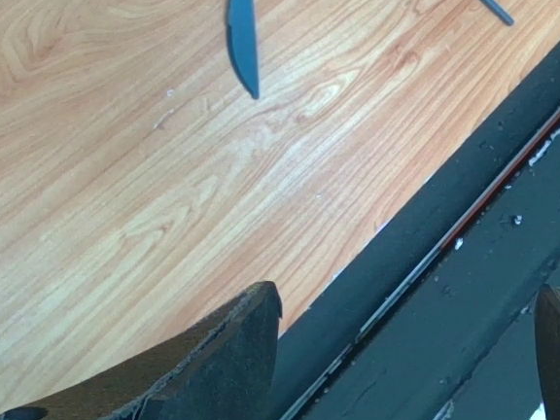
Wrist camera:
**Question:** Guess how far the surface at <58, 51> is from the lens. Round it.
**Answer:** Approximately 31 cm

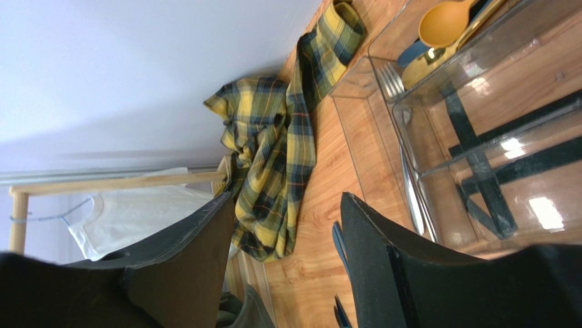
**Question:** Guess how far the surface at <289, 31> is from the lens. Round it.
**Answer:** Approximately 56 cm

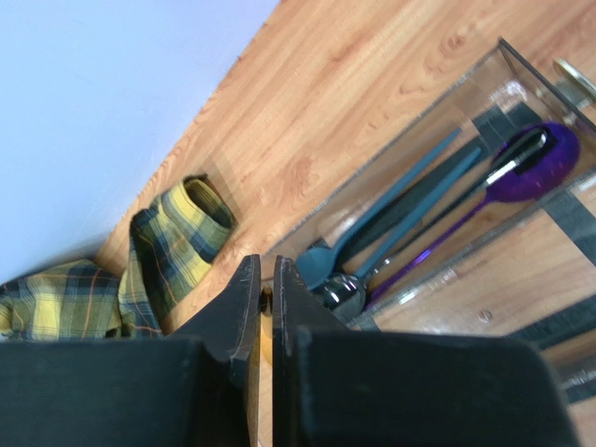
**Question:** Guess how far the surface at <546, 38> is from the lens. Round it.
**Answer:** Approximately 26 cm

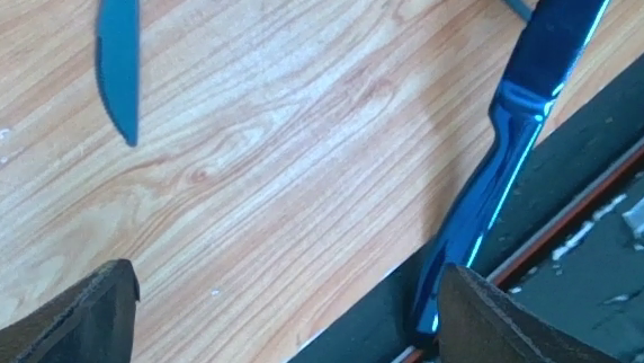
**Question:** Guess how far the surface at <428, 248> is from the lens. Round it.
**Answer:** Approximately 29 cm

